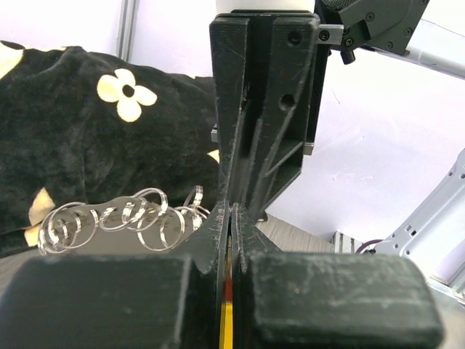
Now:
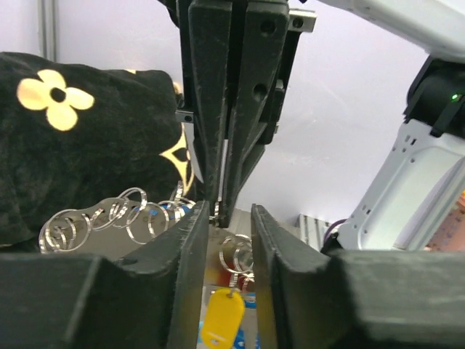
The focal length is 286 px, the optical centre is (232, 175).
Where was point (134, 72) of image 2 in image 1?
[193, 77]
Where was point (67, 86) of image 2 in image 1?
[136, 84]
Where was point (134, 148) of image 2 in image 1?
[185, 145]
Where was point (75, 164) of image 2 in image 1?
[133, 152]
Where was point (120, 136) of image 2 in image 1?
[174, 132]
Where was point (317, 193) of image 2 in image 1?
[357, 212]
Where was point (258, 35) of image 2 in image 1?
moved
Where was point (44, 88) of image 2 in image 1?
[118, 84]
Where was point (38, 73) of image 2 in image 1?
[115, 71]
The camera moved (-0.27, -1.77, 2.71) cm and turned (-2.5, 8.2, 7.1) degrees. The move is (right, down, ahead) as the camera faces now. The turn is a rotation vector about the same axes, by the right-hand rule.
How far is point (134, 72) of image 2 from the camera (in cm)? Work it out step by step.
Match in image 1: (193, 77)
Lens distortion: small
Corrected for the turn = (193, 77) rotated by (2.5, -8.2, -7.1) degrees = (136, 68)
Disparity in y = 68 - 72 = -4 px, too small to triangulate
Estimated depth ≈ 59.1 cm
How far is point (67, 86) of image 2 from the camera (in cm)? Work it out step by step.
Match in image 1: (136, 84)
Lens distortion: small
Corrected for the turn = (136, 84) rotated by (2.5, -8.2, -7.1) degrees = (74, 80)
Disparity in x = 74 - 67 = 7 px, too small to triangulate
Estimated depth ≈ 44.8 cm
